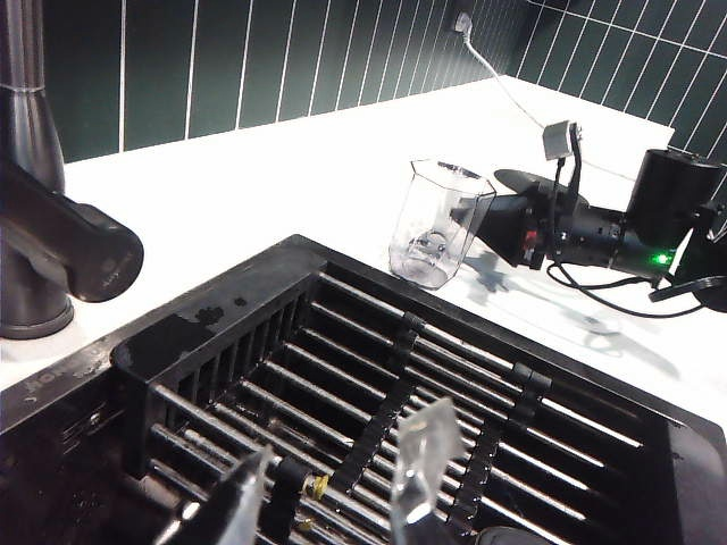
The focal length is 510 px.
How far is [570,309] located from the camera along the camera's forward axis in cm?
52.4

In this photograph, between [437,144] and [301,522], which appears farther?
[437,144]

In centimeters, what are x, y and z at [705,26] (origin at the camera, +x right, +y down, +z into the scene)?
(100.4, -74.7, 155.3)

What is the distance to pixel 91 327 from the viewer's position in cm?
32.4

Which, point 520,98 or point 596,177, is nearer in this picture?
point 596,177

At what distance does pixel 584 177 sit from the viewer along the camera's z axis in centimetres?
102.5

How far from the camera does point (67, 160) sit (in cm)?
38.6

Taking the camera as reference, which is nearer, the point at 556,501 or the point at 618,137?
the point at 556,501

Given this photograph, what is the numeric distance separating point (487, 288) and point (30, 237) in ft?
1.298

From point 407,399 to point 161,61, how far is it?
347 mm

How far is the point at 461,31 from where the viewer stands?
1067mm

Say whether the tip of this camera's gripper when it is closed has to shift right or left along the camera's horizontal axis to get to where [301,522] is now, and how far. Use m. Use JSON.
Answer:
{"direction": "left", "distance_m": 0.030}

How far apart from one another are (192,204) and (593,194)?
714 mm

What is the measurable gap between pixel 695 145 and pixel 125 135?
69.88 inches

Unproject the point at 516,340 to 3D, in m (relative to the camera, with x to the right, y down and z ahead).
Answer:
(0.121, 0.056, 0.435)

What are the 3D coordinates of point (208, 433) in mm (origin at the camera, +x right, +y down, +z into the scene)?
(-93, 90, 291)

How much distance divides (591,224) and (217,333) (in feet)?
1.108

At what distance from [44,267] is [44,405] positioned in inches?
2.80

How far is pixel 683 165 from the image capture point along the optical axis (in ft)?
1.402

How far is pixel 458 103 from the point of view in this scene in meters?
1.272

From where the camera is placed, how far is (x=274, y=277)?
41.9cm

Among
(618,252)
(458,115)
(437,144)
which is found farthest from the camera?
(458,115)

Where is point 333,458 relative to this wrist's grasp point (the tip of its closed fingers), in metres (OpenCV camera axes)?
(-0.019, 0.095, 0.278)

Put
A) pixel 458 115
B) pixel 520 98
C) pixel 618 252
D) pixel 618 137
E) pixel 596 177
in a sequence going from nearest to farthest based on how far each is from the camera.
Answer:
pixel 618 252 → pixel 596 177 → pixel 458 115 → pixel 618 137 → pixel 520 98

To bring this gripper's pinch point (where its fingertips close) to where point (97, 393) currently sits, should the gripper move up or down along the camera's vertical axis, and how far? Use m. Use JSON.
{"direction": "down", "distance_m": 0.030}

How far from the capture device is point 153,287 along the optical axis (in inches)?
14.92

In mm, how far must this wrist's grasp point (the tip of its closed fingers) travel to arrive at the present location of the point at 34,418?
230
